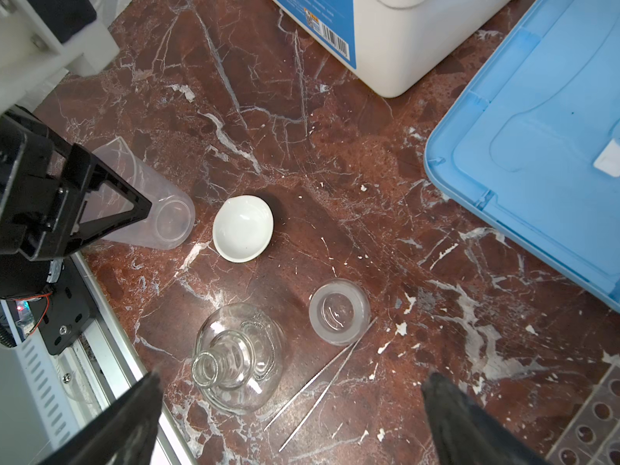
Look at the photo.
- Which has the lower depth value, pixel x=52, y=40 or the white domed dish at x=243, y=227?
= pixel x=52, y=40
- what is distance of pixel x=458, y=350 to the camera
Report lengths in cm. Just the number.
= 22.5
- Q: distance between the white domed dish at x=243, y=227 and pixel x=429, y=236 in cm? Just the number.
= 17.9
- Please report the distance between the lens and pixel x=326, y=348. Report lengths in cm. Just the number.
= 24.2
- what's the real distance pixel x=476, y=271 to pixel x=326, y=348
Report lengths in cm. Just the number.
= 14.5
